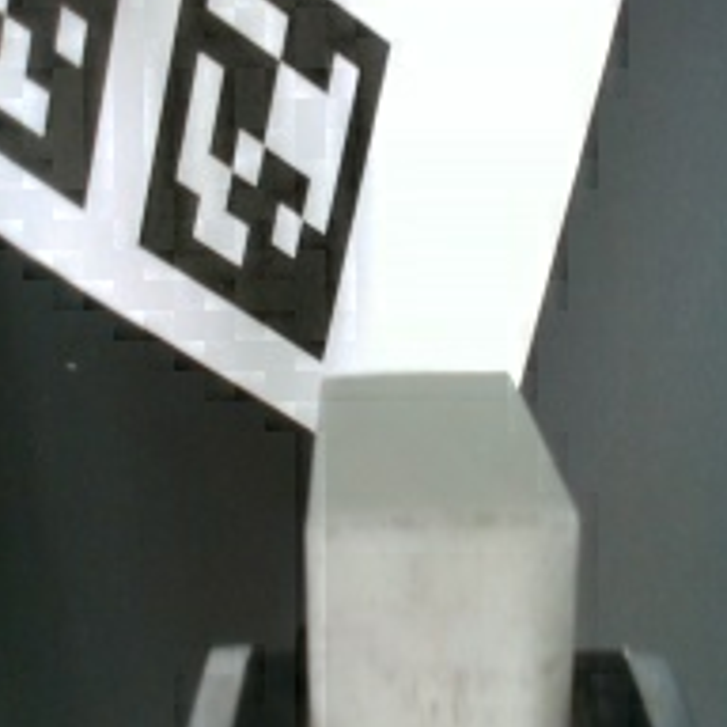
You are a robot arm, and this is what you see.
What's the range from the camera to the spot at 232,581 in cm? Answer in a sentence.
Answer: The distance from the camera to the spot at 232,581 is 16.4 cm.
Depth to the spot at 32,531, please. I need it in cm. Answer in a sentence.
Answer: From the lens, the spot at 32,531 is about 16.1 cm away.
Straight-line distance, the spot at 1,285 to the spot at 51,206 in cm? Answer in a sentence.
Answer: As the crow flies, the spot at 1,285 to the spot at 51,206 is 1.7 cm.
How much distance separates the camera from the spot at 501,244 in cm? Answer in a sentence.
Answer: The distance from the camera to the spot at 501,244 is 15.0 cm.
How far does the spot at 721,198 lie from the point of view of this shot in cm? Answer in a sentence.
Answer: The depth of the spot at 721,198 is 15.0 cm.
